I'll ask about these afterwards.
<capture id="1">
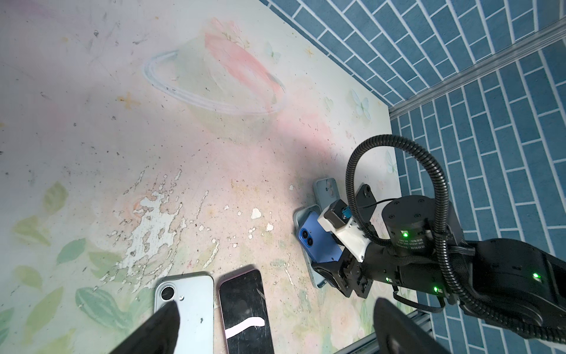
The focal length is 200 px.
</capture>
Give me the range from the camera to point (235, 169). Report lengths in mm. 336
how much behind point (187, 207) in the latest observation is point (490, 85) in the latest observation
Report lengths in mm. 349
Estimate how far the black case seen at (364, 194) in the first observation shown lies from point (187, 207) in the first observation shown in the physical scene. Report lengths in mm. 465
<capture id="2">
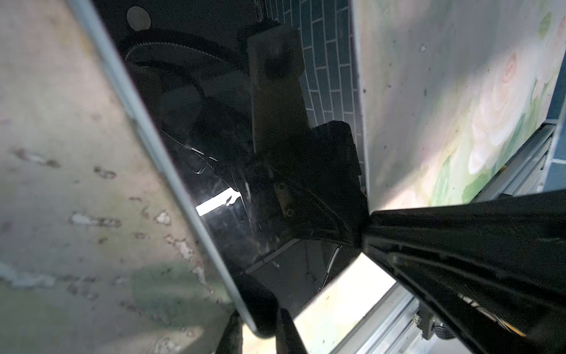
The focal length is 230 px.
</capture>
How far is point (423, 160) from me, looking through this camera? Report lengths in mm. 165
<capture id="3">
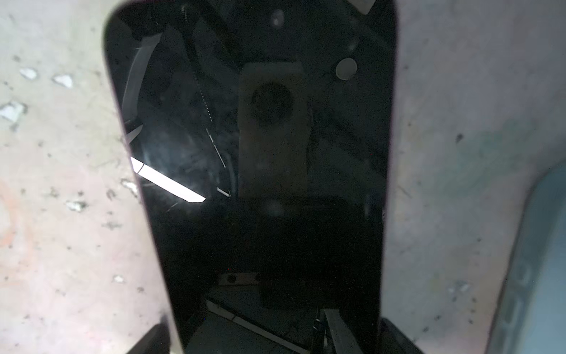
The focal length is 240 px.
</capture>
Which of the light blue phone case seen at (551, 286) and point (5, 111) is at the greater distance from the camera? light blue phone case seen at (551, 286)
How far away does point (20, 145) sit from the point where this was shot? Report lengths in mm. 70
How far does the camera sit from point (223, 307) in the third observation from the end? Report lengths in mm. 274
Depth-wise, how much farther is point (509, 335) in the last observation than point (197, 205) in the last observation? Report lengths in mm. 21
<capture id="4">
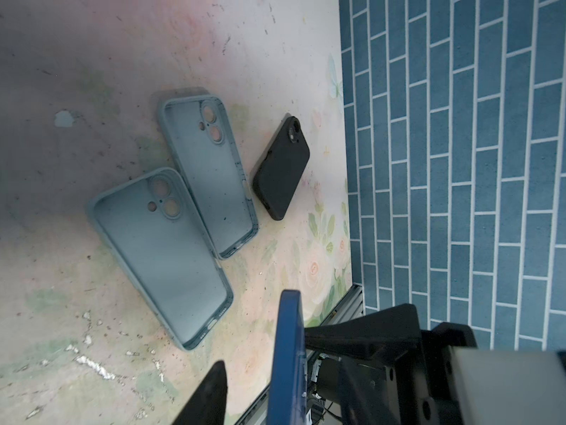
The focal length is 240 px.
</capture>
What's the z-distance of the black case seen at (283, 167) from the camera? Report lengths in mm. 351
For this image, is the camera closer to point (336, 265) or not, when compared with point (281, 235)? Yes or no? no
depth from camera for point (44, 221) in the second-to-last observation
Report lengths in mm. 75
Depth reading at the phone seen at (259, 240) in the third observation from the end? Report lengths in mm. 87
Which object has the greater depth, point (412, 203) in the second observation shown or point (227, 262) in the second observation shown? point (412, 203) in the second observation shown
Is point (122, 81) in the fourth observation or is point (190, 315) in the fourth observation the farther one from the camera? point (190, 315) in the fourth observation
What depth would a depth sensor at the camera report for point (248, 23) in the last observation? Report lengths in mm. 315
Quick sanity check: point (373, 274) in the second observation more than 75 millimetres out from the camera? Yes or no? yes
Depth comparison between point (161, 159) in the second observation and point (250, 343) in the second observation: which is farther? point (250, 343) in the second observation
